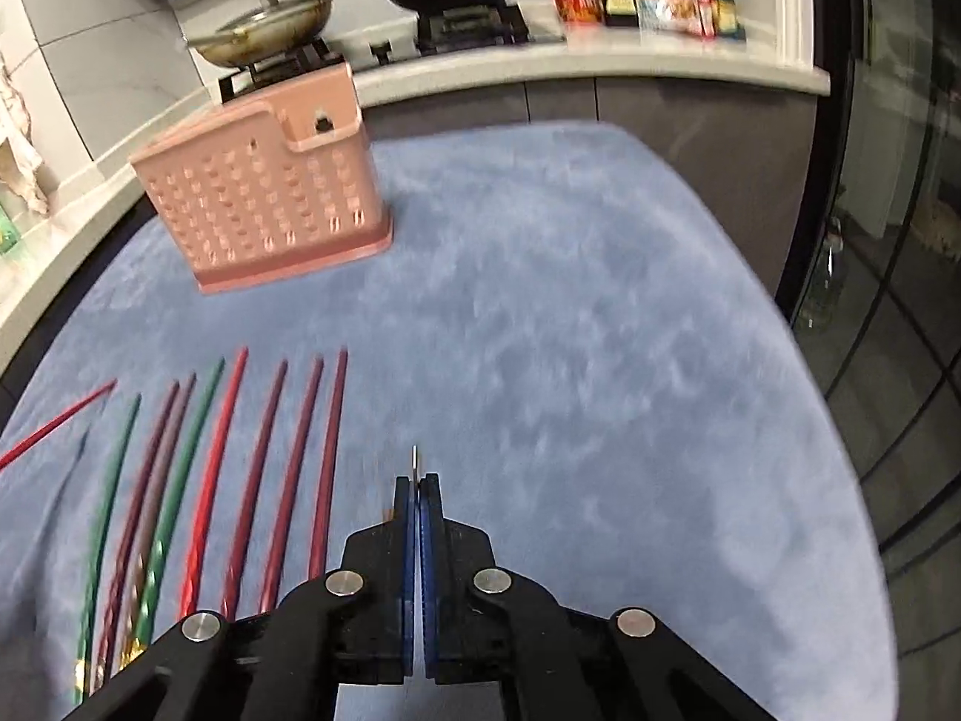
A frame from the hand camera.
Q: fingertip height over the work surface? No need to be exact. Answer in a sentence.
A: The fingertips are 8 cm off the work surface.
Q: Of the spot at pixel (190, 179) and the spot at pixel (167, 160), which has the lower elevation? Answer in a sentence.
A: Of the spot at pixel (190, 179) and the spot at pixel (167, 160), the spot at pixel (190, 179) is lower.
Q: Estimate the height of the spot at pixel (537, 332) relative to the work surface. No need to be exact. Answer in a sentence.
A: Relative to the work surface, the height of the spot at pixel (537, 332) is 0 cm.
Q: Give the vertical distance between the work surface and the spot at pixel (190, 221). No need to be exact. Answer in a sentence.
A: The spot at pixel (190, 221) is 7 cm above the work surface.
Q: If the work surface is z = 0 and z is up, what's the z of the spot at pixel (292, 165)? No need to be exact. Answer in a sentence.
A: Measured up from the work surface, the spot at pixel (292, 165) is at 9 cm.
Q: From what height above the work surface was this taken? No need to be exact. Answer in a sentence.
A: The lens's height over the work surface is 20 cm.
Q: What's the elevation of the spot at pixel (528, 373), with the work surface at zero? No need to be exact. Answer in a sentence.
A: The spot at pixel (528, 373) is 0 cm above the work surface.
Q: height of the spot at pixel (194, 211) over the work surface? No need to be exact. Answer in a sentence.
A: Relative to the work surface, the height of the spot at pixel (194, 211) is 8 cm.
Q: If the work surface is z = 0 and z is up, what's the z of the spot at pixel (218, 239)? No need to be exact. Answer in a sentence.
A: Relative to the work surface, the height of the spot at pixel (218, 239) is 5 cm.
